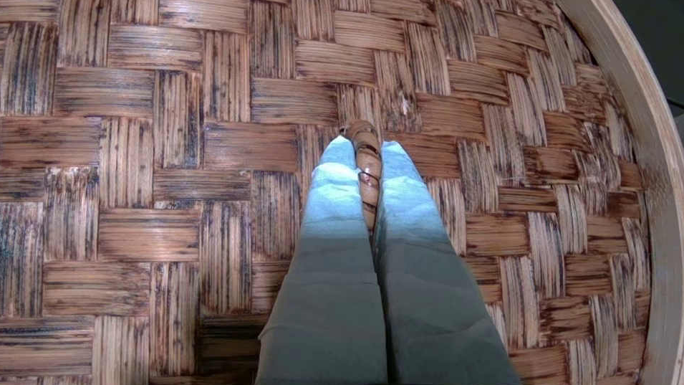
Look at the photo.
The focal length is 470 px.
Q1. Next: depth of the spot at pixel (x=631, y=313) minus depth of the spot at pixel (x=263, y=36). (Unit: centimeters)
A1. 3.0 cm

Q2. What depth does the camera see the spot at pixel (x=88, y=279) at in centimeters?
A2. 10.8 cm

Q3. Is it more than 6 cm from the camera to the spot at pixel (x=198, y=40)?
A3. yes

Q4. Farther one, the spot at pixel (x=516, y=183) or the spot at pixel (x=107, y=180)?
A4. the spot at pixel (x=516, y=183)

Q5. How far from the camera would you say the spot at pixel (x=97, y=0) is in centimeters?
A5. 11.9 cm

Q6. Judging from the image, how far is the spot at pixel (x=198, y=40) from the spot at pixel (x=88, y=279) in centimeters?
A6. 6.8 cm

